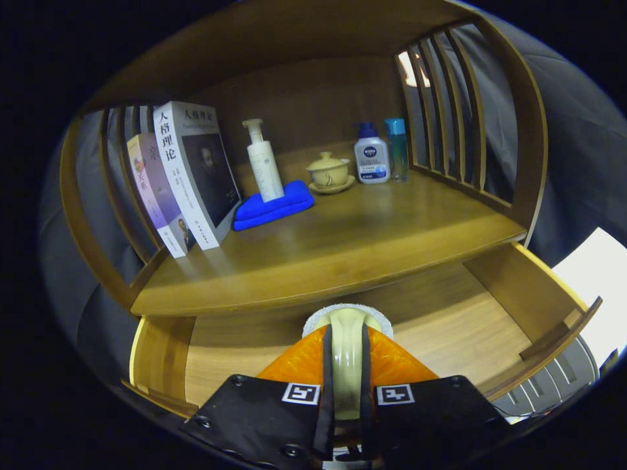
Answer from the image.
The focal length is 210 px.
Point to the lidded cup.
(329, 177)

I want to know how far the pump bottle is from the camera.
13.9 in

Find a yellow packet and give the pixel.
There isn't a yellow packet in this view.

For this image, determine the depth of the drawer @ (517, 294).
6.2 in

